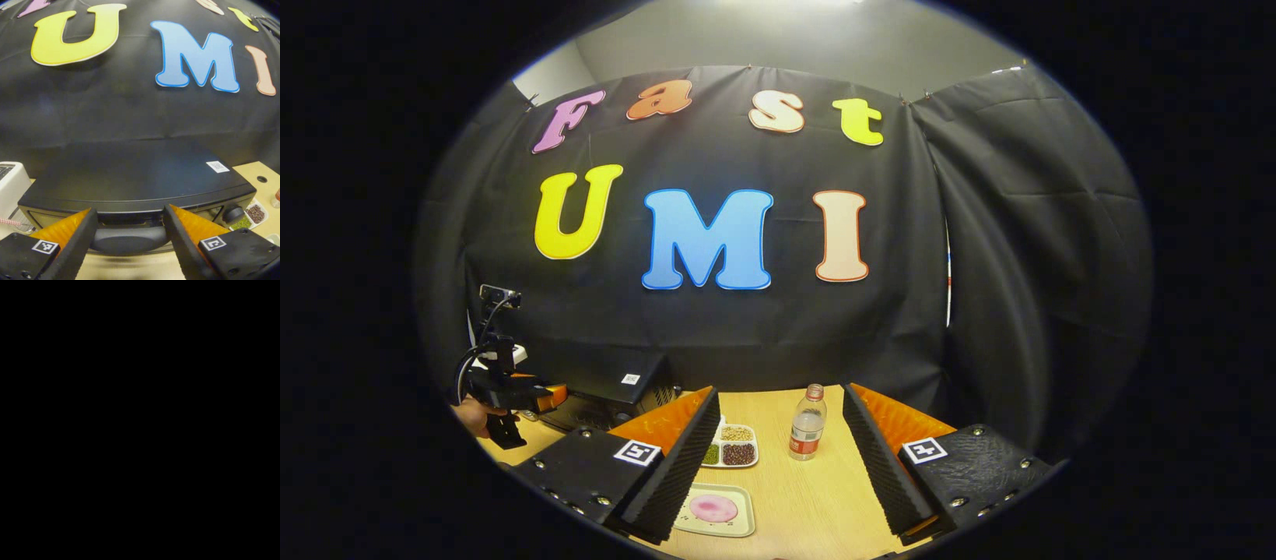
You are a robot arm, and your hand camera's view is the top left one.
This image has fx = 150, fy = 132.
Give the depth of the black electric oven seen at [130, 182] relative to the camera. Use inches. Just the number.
7.6

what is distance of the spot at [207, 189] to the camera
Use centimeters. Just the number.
16.9

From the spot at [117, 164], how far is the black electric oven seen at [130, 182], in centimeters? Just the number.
6.2

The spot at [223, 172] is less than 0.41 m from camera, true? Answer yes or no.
yes

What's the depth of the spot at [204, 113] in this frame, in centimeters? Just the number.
46.5

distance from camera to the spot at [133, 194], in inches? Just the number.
6.6

